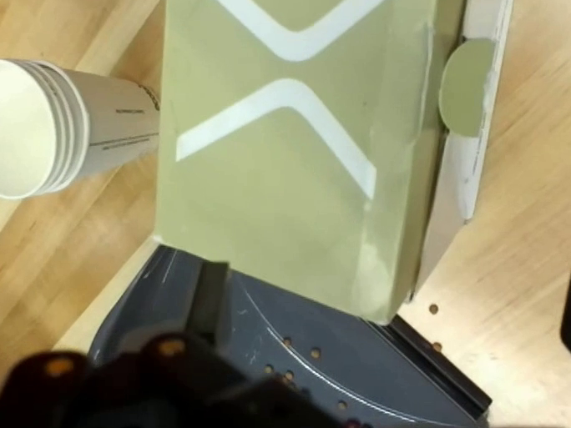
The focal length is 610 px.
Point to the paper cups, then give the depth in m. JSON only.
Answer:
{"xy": [70, 128], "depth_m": 0.344}

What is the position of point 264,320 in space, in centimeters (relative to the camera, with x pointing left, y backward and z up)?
(1.5, -43.9, -7.7)

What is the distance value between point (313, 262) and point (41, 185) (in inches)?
7.66

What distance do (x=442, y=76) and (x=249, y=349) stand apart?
0.990ft

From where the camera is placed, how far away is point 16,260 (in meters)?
0.535

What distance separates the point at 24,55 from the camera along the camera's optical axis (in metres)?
0.487

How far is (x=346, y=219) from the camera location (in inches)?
8.50

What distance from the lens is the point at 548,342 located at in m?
0.350

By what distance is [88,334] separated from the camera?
514 mm

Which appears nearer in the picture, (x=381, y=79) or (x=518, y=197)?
(x=381, y=79)

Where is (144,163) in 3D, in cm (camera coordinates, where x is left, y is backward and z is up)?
(10.4, -45.5, 3.7)

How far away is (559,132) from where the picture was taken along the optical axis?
1.081ft

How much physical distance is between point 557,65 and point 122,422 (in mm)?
300

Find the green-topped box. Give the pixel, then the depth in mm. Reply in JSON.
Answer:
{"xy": [300, 111], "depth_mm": 216}

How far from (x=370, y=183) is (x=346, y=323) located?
21.4 centimetres

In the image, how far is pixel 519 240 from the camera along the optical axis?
348 millimetres

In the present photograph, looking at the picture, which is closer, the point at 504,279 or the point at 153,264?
the point at 504,279

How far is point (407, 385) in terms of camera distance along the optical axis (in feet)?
1.282

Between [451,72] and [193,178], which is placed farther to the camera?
[193,178]
